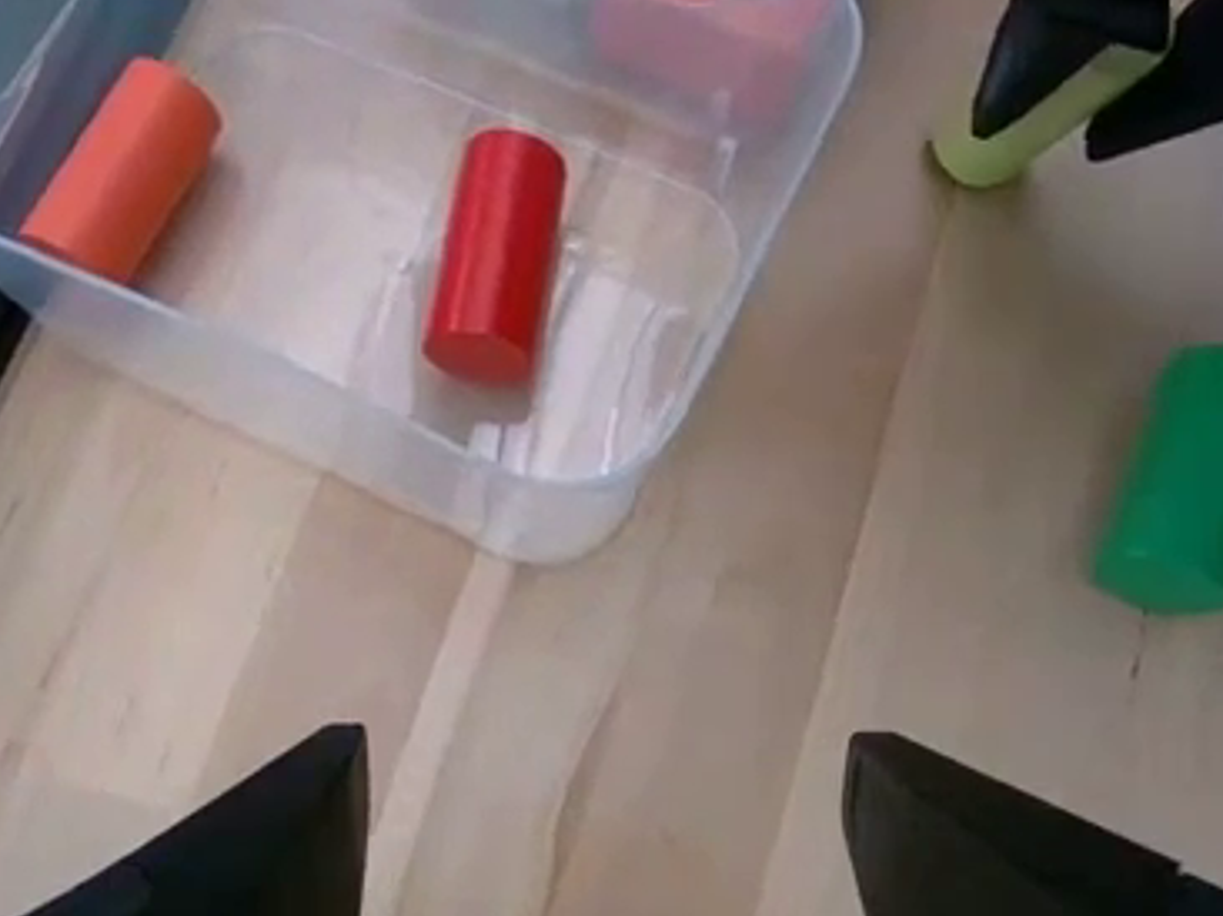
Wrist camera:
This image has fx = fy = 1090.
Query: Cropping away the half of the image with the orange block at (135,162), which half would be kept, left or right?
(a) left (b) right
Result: (b)
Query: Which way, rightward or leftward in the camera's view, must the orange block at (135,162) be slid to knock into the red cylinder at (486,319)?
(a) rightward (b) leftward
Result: (a)
